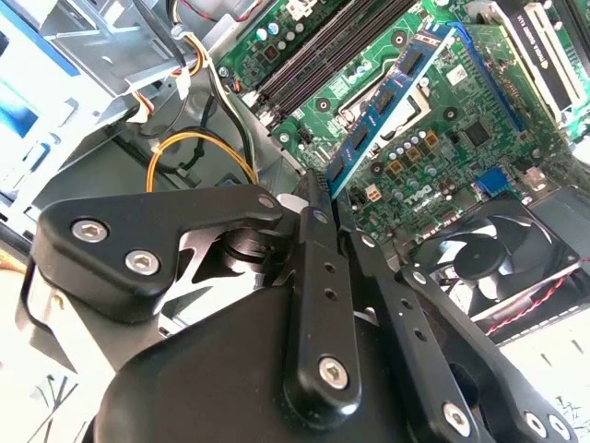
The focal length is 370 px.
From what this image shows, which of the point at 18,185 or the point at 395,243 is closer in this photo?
the point at 18,185

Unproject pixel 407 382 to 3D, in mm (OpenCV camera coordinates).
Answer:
(23, 33, 74)

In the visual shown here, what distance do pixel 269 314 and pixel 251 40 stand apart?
10.06 inches

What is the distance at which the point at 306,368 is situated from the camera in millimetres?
64

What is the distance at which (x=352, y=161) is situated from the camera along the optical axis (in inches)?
6.05

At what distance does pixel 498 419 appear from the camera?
8.3 cm

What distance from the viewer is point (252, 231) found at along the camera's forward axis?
0.112 meters

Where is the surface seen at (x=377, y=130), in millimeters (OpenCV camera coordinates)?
(33, -35, 145)

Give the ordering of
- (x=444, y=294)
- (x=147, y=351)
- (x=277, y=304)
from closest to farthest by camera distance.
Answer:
(x=147, y=351)
(x=277, y=304)
(x=444, y=294)

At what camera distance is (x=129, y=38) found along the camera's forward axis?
0.210 meters

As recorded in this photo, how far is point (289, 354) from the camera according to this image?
7.0 centimetres

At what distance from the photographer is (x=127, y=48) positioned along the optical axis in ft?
0.660

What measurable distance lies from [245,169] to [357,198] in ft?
0.353

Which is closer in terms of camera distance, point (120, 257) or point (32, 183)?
point (120, 257)

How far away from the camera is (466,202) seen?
0.334 m

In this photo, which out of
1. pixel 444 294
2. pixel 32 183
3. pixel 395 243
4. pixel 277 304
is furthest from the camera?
pixel 395 243

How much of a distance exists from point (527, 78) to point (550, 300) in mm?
133

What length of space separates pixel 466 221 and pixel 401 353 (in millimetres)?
243

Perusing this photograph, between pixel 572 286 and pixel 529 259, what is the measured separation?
0.088 ft

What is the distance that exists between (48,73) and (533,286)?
0.267m

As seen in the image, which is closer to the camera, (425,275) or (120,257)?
(120,257)

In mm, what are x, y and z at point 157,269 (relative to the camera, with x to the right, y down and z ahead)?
(-28, 11, 75)

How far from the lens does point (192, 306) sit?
8.99 inches
